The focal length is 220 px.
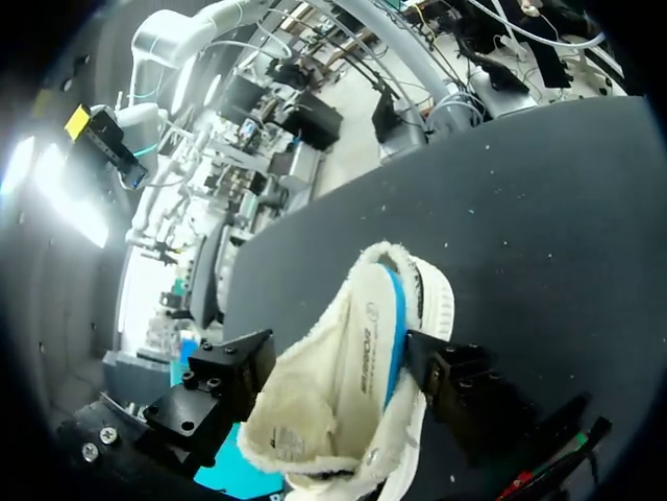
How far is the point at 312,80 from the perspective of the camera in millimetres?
3099

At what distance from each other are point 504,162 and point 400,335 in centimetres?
16.6

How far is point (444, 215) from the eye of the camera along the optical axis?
0.173 meters

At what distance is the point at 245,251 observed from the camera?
583 mm

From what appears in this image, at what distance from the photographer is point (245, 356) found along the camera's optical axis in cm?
7.3

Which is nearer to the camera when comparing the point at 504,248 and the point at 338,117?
the point at 504,248

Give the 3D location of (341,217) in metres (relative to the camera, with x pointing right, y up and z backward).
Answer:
(0.002, 0.051, -0.283)

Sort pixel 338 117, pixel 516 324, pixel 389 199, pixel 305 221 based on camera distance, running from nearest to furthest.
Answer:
pixel 516 324 < pixel 389 199 < pixel 305 221 < pixel 338 117

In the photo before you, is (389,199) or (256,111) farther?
(256,111)

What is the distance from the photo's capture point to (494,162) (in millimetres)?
143

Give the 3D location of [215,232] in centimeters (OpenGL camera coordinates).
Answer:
(-87.4, 17.3, -136.8)

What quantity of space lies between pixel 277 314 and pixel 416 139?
869mm

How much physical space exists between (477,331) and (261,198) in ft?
7.879

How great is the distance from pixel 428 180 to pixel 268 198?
2.232 m

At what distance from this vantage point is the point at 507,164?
13.3cm

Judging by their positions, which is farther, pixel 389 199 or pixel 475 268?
pixel 389 199

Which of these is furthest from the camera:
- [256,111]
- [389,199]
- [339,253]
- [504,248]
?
[256,111]

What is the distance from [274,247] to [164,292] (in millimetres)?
4685

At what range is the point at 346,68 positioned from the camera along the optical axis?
2750mm

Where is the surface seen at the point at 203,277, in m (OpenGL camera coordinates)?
(-0.914, -0.136, -1.277)

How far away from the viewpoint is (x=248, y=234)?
129.9 centimetres

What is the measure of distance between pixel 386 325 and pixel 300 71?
4.427 metres

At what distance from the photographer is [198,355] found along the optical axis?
6.3 cm
